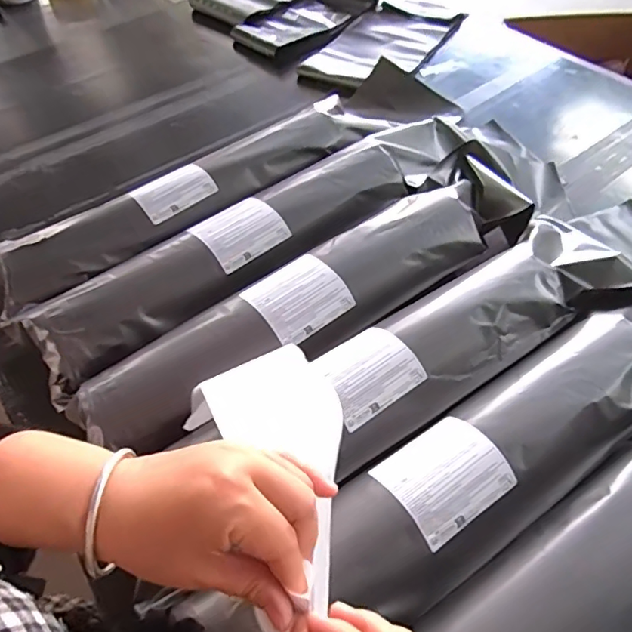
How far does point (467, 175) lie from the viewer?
78.9cm

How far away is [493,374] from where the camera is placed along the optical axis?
0.559 m

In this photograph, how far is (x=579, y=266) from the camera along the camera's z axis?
648mm

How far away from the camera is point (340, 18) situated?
125.0cm

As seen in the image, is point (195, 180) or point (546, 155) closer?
point (195, 180)

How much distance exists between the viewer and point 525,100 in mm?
1007

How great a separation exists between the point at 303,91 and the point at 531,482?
0.906m

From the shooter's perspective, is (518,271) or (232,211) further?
(232,211)

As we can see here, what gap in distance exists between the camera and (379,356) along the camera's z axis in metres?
0.524

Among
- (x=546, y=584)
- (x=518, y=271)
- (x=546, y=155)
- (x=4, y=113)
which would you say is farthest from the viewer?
(x=4, y=113)

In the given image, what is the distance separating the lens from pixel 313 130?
2.630 ft

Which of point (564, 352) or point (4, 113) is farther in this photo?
point (4, 113)

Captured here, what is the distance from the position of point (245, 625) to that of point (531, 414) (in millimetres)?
305

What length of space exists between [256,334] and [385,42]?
3.047 ft

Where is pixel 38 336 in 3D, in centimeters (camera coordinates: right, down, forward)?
(-30.1, 2.2, 57.5)

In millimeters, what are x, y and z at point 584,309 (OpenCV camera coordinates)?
(311, -8, 602)

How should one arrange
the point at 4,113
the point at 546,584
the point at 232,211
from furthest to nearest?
the point at 4,113 > the point at 232,211 > the point at 546,584

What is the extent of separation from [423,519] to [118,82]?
109.5 centimetres

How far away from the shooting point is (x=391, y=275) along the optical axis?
0.633 metres

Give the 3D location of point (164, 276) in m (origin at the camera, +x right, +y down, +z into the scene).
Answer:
(-0.178, -0.046, 0.623)

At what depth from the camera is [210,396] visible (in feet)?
1.685

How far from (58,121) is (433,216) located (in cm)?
87.1

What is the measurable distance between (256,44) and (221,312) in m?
0.840
